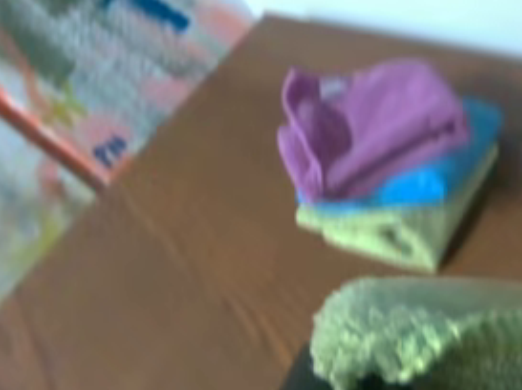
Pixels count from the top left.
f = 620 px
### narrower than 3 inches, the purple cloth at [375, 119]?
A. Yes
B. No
B

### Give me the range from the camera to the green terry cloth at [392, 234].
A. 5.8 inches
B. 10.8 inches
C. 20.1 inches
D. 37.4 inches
C

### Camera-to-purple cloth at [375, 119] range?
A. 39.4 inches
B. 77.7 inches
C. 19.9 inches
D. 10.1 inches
C

